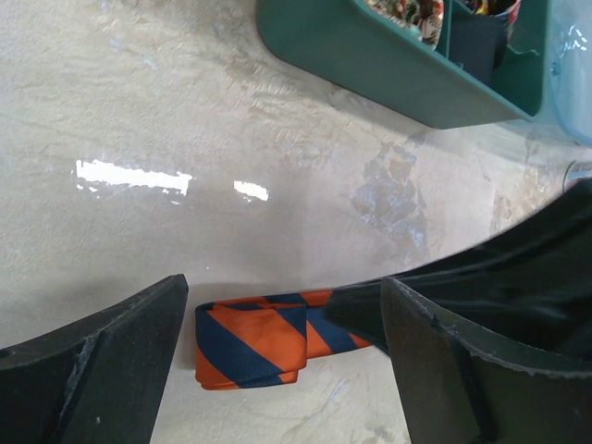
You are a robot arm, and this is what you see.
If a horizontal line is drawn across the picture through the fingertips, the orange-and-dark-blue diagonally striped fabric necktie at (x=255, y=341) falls below it.
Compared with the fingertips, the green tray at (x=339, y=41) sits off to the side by 3 cm right.
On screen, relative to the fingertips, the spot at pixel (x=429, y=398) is lower.
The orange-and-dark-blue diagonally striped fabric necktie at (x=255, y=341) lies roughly 6 cm from the fingertips.
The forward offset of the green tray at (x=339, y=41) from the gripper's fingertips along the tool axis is 13 cm.
